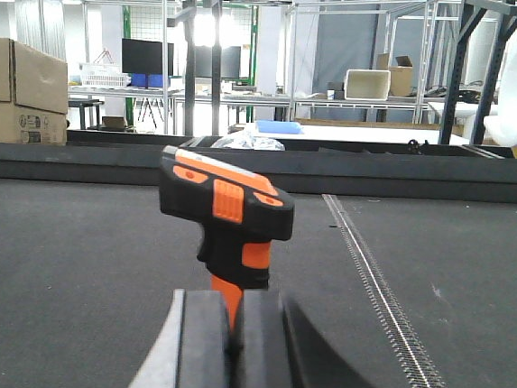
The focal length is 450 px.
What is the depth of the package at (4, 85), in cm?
95.3
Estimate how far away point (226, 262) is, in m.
0.336
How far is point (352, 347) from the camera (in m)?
0.420
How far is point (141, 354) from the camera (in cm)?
40.0
